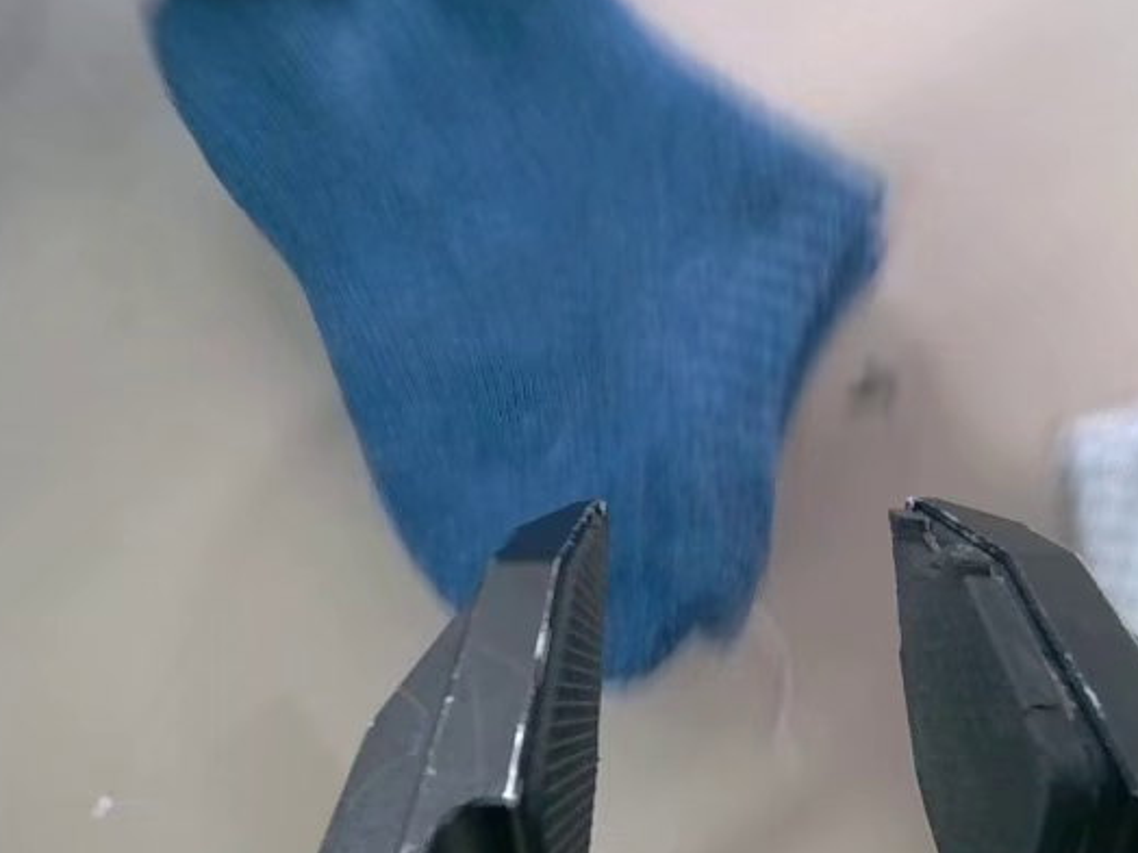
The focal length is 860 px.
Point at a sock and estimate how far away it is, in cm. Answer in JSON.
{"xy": [507, 250], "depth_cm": 14.3}
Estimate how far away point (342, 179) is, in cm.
14.9
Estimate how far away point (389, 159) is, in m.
0.15
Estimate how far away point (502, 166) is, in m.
0.15
